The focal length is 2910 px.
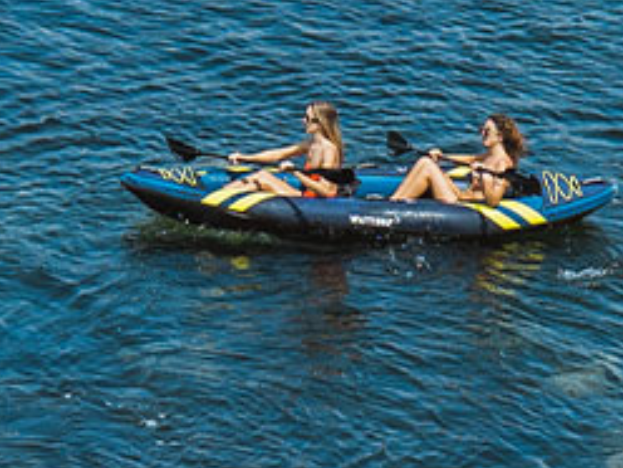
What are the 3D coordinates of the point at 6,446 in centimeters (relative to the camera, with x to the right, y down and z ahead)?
(-234, 163, 2229)

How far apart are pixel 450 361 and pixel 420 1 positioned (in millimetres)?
13662

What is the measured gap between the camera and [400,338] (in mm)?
25752

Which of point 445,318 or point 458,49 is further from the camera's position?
point 458,49

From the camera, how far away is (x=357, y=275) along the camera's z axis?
2756 centimetres

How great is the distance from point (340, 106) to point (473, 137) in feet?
5.40

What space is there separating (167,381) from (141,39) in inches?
477

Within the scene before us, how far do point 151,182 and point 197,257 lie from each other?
2.83 ft

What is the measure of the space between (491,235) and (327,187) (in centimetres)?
167

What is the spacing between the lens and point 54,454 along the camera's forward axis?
72.8ft

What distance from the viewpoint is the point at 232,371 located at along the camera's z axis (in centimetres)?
2456

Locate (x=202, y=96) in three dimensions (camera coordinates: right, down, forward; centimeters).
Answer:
(-125, -157, 3334)

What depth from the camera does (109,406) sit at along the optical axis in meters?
23.3

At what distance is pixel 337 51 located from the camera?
35.5 metres

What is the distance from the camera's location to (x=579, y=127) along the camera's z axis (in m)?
33.1

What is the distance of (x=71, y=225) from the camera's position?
28.5 metres

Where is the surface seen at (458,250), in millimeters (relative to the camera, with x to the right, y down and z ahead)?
(1425, 159, 28228)

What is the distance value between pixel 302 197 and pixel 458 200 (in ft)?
5.08

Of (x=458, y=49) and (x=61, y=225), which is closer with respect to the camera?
(x=61, y=225)

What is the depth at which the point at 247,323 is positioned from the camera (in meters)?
26.0
